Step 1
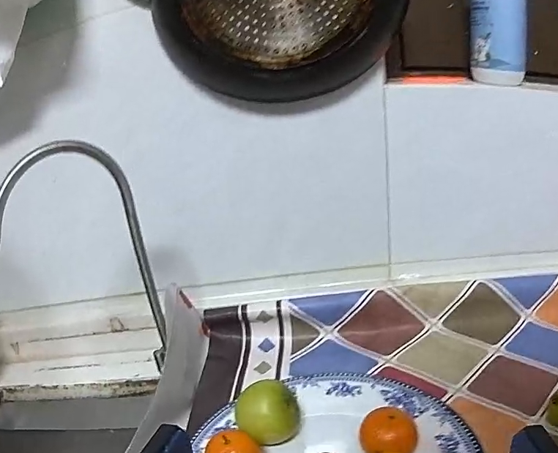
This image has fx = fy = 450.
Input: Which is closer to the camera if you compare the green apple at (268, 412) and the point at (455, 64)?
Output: The green apple at (268, 412)
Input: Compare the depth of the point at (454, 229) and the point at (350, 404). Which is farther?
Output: The point at (454, 229)
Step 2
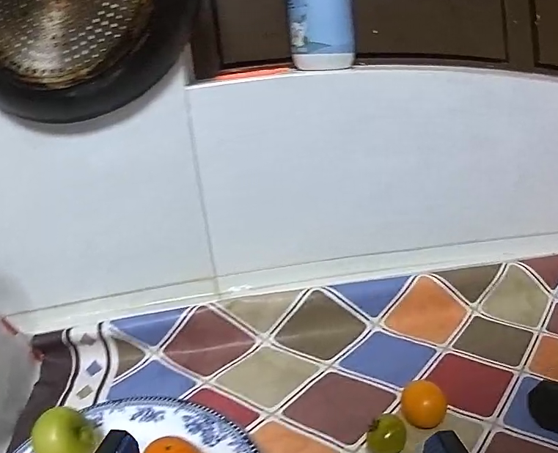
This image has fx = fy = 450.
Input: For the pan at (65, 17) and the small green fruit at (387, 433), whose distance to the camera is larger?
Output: The pan
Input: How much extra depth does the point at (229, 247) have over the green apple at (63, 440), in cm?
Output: Around 17.3 cm
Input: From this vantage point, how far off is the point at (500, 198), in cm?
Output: Around 45.6 cm
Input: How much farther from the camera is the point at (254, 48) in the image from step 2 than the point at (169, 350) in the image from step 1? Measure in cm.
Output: 8.6 cm
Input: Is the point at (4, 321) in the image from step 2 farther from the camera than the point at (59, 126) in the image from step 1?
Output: No
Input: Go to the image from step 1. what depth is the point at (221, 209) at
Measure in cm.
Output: Around 44.8 cm
